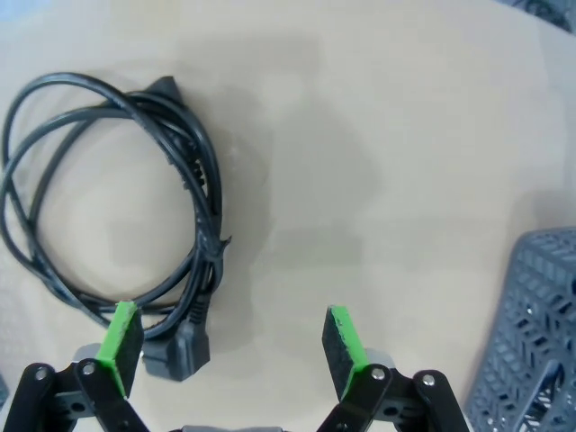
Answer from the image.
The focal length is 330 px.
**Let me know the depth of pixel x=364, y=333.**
Depth: 220 millimetres.

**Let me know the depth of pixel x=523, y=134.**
Depth: 185 millimetres.

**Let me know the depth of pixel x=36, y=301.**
Depth: 199 millimetres.

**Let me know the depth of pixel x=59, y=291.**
Depth: 188 millimetres.

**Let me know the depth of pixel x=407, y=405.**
Depth: 83 millimetres.

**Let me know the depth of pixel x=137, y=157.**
Depth: 179 millimetres.

